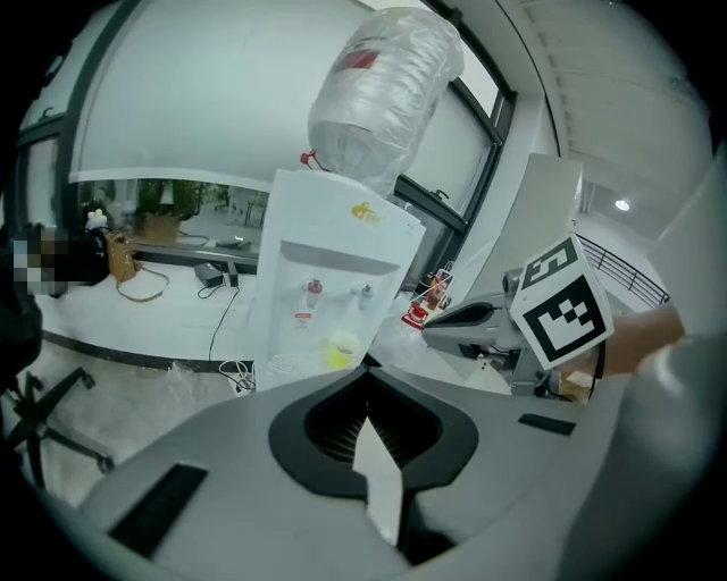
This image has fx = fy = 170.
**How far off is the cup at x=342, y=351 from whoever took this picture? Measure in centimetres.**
40.9

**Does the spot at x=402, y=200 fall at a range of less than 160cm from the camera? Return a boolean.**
True

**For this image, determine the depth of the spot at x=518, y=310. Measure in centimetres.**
9.9

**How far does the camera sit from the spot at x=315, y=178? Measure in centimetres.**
21.2

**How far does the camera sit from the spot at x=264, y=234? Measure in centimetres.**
22.5

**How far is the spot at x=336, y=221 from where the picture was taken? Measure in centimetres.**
25.7

